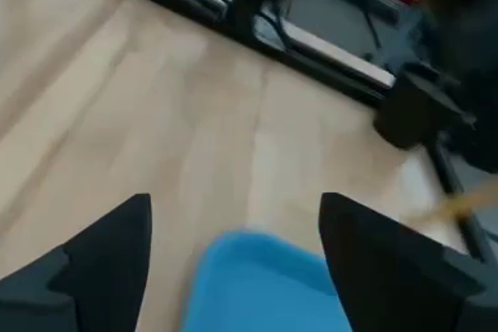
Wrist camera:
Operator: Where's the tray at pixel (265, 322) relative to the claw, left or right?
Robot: right
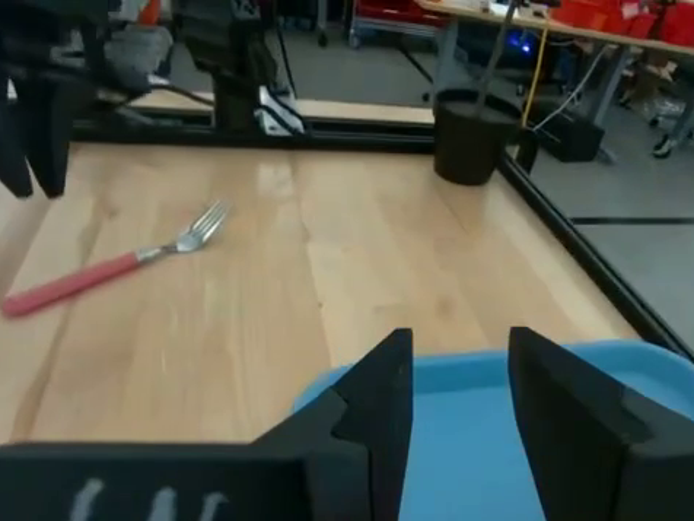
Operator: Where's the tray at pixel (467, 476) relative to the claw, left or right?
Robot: right
